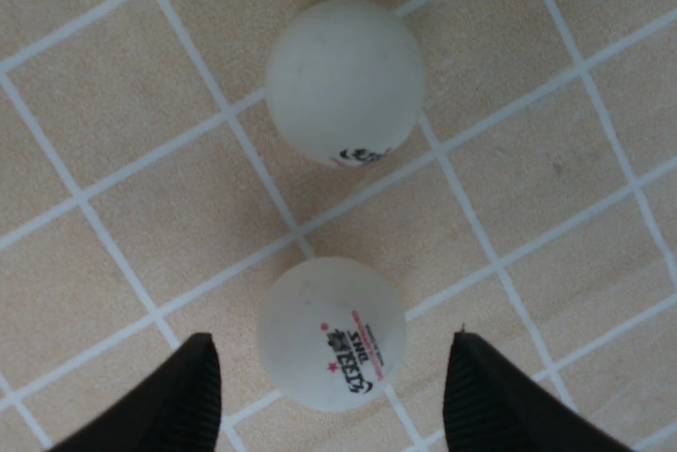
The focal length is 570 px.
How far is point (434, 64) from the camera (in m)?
0.165
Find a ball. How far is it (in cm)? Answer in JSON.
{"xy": [346, 69], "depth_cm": 12.6}
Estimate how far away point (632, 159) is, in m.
0.175
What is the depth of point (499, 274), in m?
0.177
